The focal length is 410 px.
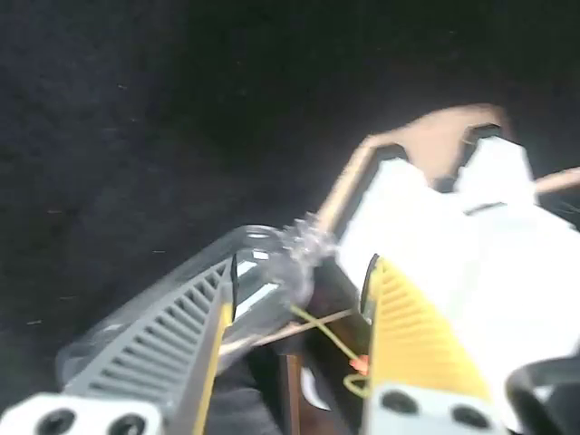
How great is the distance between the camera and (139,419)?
71 mm

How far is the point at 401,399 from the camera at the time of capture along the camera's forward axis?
0.076 meters

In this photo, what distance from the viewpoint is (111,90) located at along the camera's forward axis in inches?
6.11

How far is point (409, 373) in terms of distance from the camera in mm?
84

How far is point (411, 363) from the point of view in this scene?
0.087 m

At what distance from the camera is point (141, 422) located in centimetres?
7.0

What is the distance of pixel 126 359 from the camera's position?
8.7 centimetres

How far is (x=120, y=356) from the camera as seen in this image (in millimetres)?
88

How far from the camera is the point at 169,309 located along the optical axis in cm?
10.5
